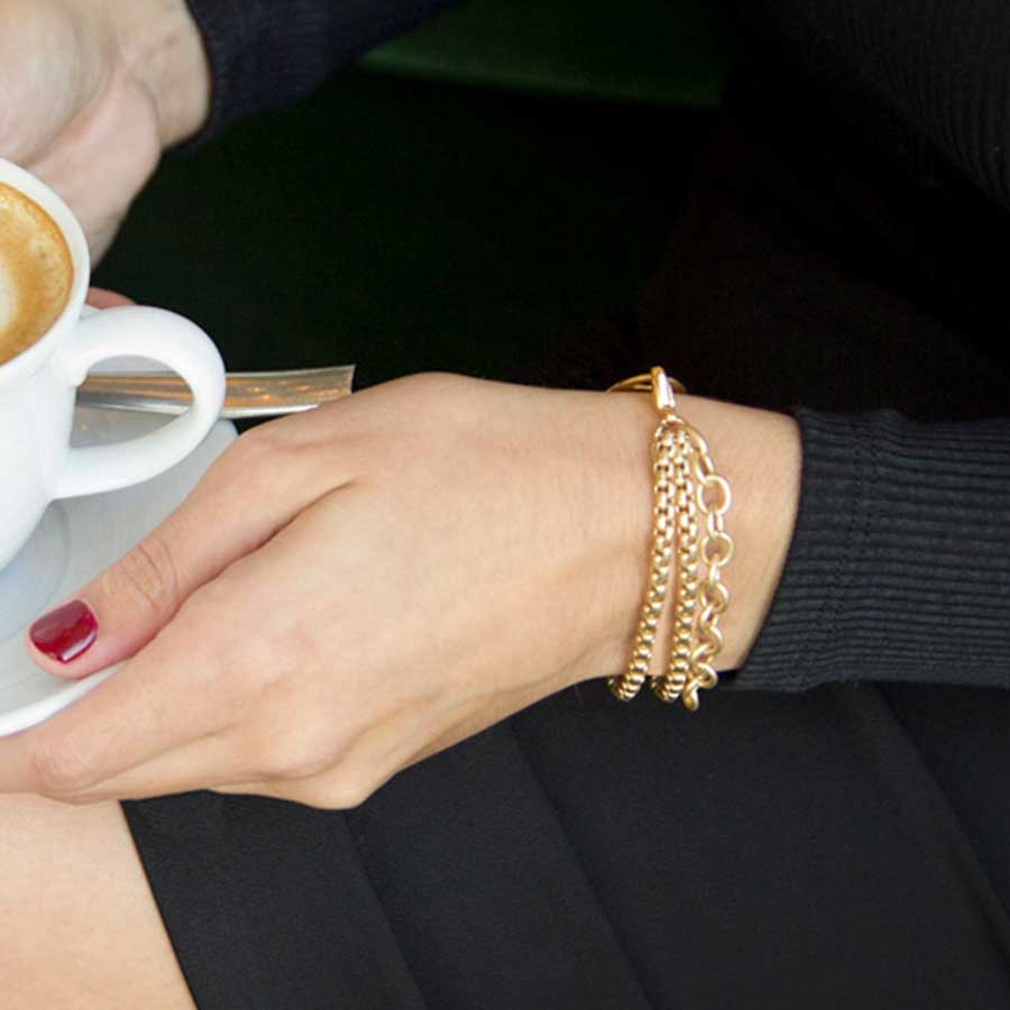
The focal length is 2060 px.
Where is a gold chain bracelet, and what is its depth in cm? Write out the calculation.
Location: (681, 552)
Opposite edges: (681, 384), (681, 700)
Apparent span = 700 - 384 = 316 px
Actual span ≈ 6.7 cm
Distance from the camera = focal length × actual span / apparent span = 2060 × 6.7 / 316 = 43.7 cm
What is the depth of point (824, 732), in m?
0.471
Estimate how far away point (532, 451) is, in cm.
43.2
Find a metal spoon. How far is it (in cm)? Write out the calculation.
Location: (237, 392)
Opposite edges: (77, 394), (351, 387)
Apparent span = √((351 - 77)² + (394 - 387)²) = 274 px
Actual span ≈ 6.5 cm
Distance from the camera = focal length × actual span / apparent span = 2060 × 6.5 / 274 = 48.9 cm
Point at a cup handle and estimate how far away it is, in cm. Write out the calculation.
Location: (156, 347)
Opposite edges: (109, 490), (167, 313)
Apparent span = √((167 - 109)² + (490 - 313)²) = 186 px
Actual span ≈ 3.8 cm
Distance from the camera = focal length × actual span / apparent span = 2060 × 3.8 / 186 = 42.1 cm
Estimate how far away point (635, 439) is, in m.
0.442
